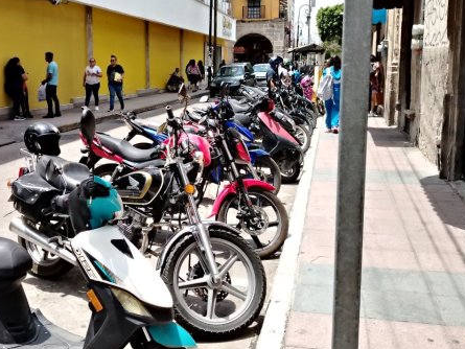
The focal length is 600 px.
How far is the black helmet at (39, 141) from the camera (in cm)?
500.4
